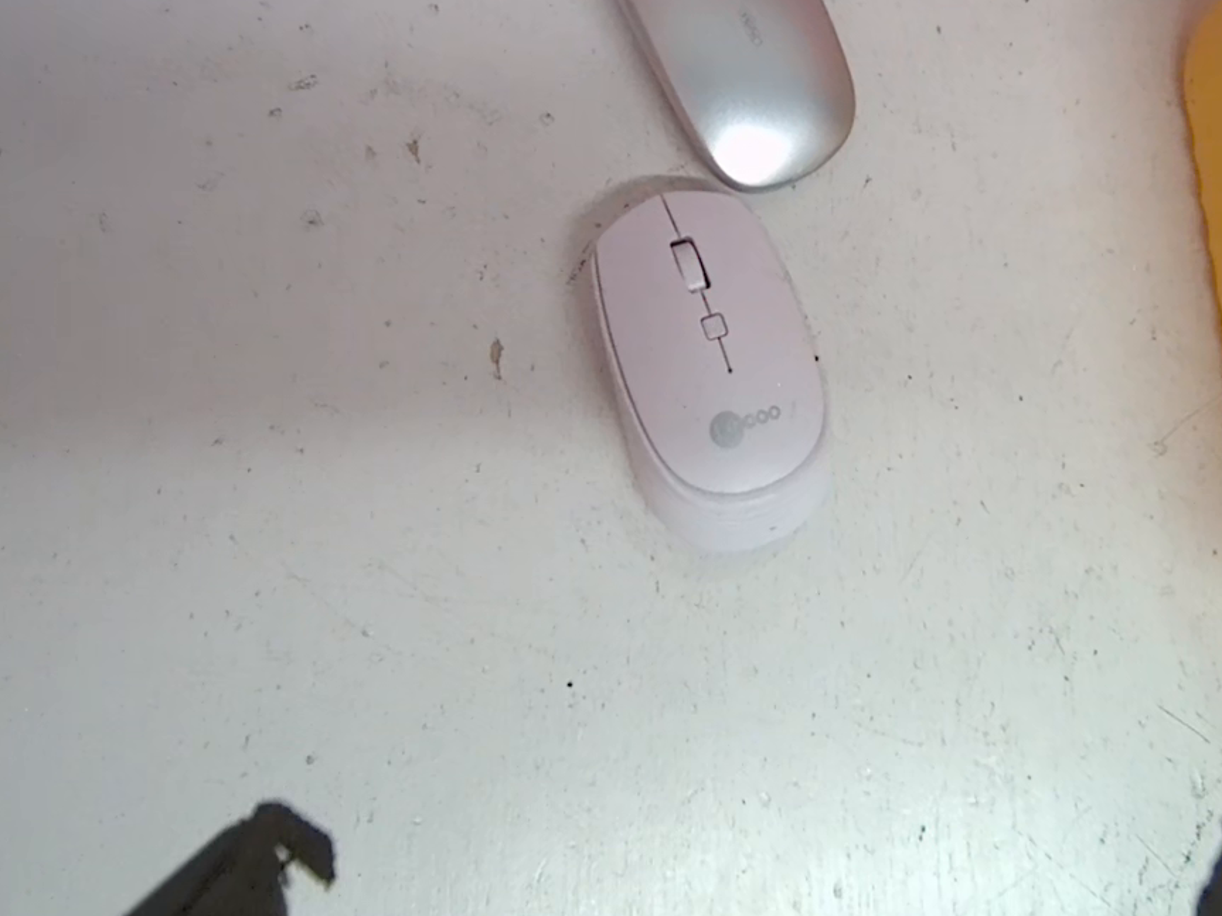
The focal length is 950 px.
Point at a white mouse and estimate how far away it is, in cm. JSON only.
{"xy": [712, 357], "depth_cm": 26.2}
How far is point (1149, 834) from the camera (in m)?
0.30
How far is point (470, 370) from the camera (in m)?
0.28
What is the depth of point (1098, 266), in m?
0.32
